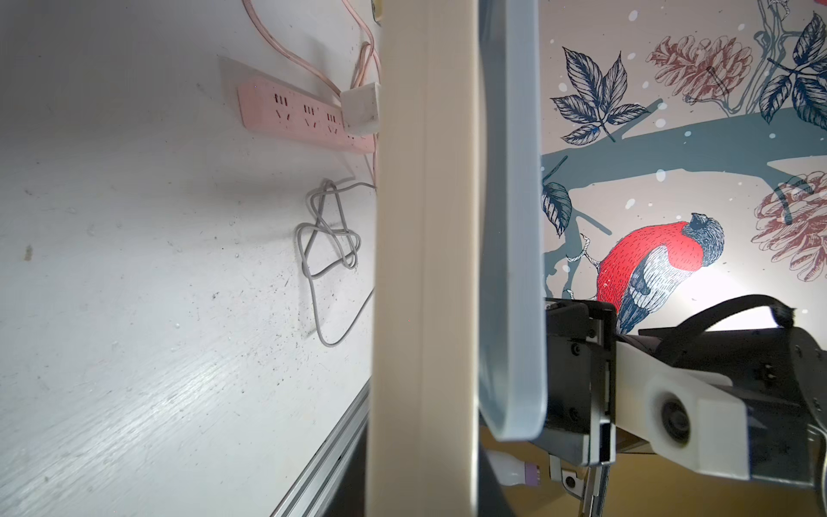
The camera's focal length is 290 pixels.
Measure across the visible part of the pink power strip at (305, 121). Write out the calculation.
Actual size ≈ 5.3 cm
Opposite edges: (301, 141), (311, 98)
Apparent size = √((311 − 301)² + (141 − 98)²) = 44 px
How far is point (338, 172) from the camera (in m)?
0.435
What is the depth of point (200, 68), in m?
0.254
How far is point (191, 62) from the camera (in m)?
0.248
